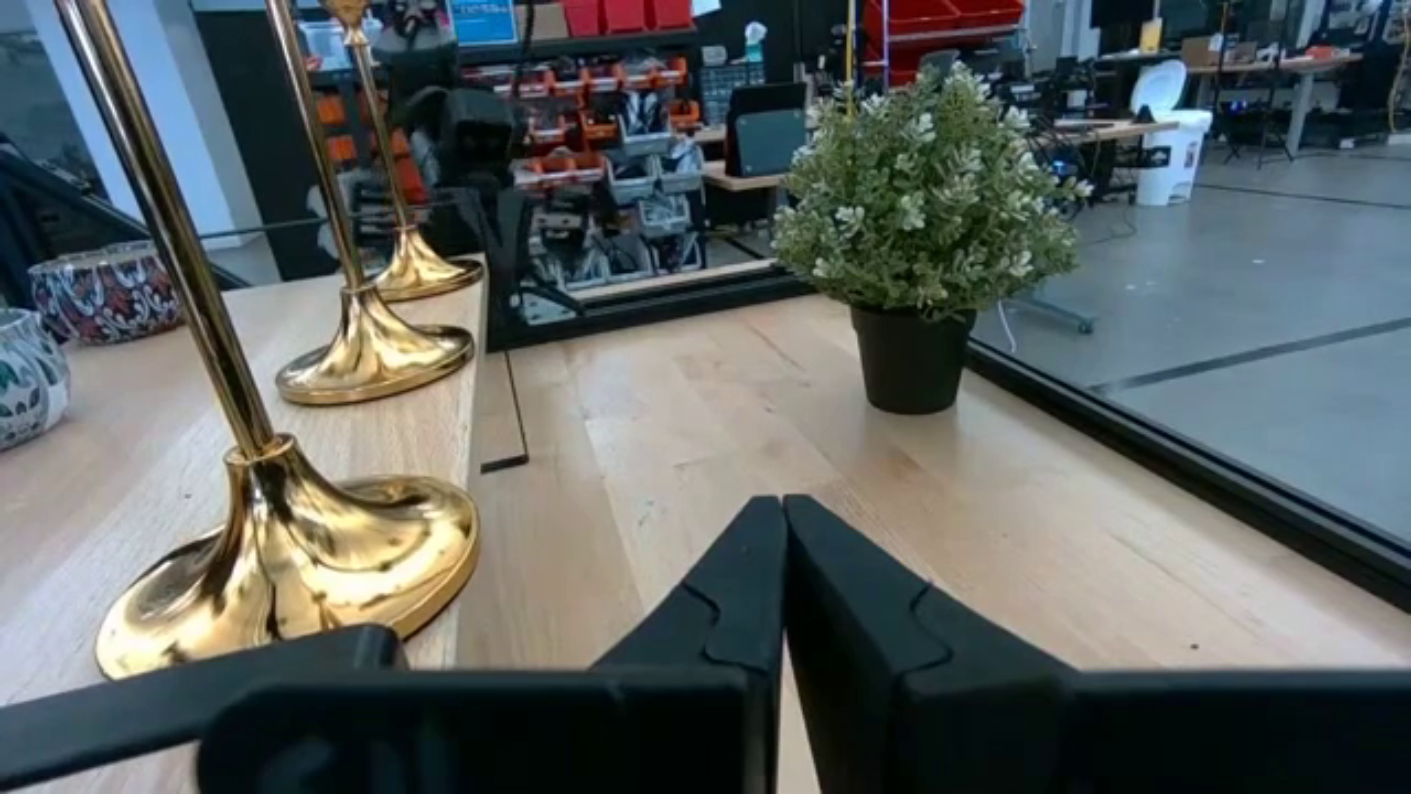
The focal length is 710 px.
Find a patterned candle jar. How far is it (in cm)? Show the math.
Position in the image: (31, 356)
Endpoints: (35, 314), (35, 435)
Size in pixels = 435 - 314 = 121 px
Real size ≈ 4.1 cm
Depth = focal length * real size / size in pixels = 710 * 4.1 / 121 = 24.1 cm
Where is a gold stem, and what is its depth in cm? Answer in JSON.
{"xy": [135, 135], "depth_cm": 11.5}
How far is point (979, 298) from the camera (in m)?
0.417
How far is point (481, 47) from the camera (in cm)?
214.0
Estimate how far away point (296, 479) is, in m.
0.132
